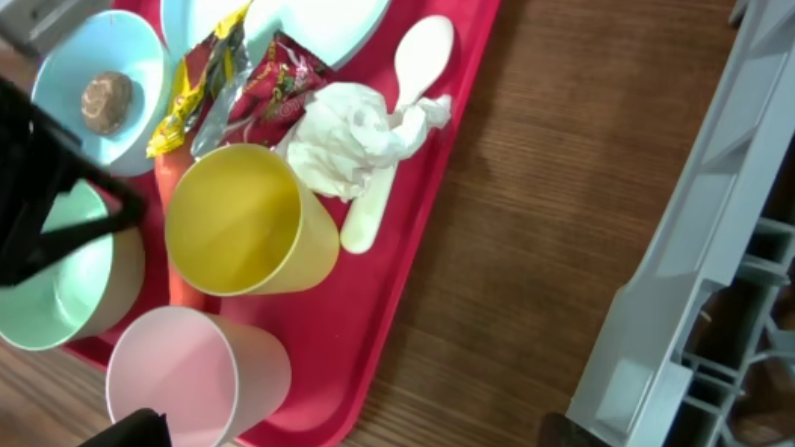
If the yellow cup at (x=250, y=225) is towed to the right on screen, is it being pulled toward the white spoon at (x=423, y=50)? yes
If this photo were printed on thin paper and held up to a light, would the white spoon at (x=423, y=50) look to the left or right of the yellow cup at (x=250, y=225) when seen from the back? left
If the image is revealed gradually from the bottom up, which of the yellow cup at (x=250, y=225) or the white spoon at (x=423, y=50) appears last? the white spoon
